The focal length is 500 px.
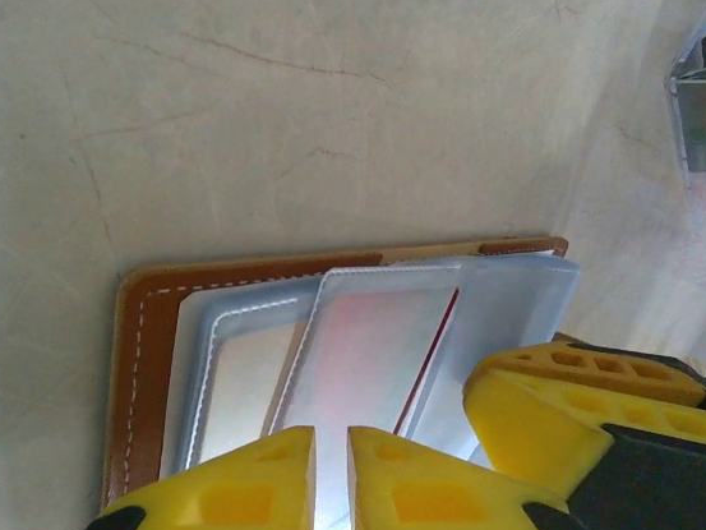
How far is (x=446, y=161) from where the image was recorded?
0.124 meters

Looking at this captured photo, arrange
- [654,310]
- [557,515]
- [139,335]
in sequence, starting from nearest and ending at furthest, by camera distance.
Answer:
[557,515] < [139,335] < [654,310]

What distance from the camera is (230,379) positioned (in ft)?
0.337

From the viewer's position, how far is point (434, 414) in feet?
0.560

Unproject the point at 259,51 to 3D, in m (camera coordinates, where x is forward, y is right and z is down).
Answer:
(0.078, -0.015, -0.034)

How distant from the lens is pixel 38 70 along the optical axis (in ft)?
0.194

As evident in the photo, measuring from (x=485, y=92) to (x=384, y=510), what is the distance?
0.098 meters

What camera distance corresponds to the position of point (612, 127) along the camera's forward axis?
0.595 feet

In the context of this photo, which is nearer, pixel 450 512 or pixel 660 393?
pixel 450 512

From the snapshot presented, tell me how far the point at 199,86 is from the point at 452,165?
0.232 feet

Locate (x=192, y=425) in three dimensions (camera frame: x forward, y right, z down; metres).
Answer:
(0.100, -0.033, 0.033)

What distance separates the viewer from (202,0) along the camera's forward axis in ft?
0.226

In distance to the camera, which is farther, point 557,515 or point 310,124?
point 310,124

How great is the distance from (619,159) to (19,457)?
8.33 inches

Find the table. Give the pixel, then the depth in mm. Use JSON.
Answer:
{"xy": [309, 83], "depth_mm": 87}

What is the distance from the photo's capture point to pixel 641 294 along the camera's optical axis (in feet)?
1.060

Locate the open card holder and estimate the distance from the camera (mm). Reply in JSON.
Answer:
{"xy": [137, 364], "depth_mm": 85}

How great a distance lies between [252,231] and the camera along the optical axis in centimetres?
9.3

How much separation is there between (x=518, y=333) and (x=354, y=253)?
9.2 centimetres
